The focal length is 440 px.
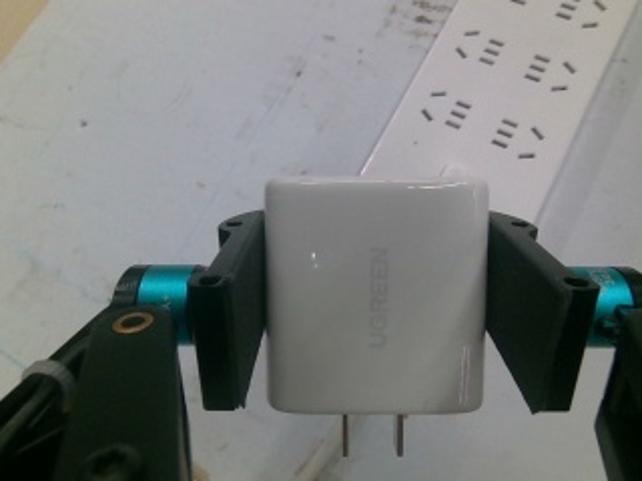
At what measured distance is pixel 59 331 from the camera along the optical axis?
25.8 centimetres

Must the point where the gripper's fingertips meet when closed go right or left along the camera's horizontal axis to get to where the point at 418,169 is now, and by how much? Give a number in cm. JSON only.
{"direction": "right", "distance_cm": 3.6}

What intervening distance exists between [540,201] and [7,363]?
0.307 m

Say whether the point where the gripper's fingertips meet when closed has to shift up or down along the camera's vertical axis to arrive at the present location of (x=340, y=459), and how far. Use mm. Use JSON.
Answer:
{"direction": "down", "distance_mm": 101}

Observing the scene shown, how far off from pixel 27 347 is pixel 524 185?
290 mm

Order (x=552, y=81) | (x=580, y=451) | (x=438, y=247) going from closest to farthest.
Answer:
(x=438, y=247)
(x=580, y=451)
(x=552, y=81)

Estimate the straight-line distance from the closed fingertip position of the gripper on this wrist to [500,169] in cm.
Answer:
13.0

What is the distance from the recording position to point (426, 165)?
0.713 feet

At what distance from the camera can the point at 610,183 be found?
0.750ft

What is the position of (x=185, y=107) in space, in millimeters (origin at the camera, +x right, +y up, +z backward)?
(-88, 87, -286)

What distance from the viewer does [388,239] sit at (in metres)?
0.091

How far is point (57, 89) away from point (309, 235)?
0.302m

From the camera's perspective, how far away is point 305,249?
9.2cm

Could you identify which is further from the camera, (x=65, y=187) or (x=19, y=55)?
(x=19, y=55)

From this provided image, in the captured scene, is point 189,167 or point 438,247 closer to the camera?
point 438,247

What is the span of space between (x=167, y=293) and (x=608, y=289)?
0.083 m

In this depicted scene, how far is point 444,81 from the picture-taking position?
229mm

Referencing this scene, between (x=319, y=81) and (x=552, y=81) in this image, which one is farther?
(x=319, y=81)

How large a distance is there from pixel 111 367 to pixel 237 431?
18.4 cm

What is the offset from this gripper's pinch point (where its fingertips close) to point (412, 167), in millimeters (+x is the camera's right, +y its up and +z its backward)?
(33, 44, -105)

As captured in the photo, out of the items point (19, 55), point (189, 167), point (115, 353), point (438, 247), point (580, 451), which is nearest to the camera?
point (115, 353)

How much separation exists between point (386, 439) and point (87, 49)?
324 millimetres

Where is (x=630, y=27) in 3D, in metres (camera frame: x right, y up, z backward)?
(0.184, 0.127, -0.251)

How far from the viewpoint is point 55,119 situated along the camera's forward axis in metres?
0.302

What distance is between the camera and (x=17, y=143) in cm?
30.1

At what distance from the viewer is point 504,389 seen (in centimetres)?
21.0

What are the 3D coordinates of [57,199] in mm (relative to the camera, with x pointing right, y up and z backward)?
(-169, 26, -283)
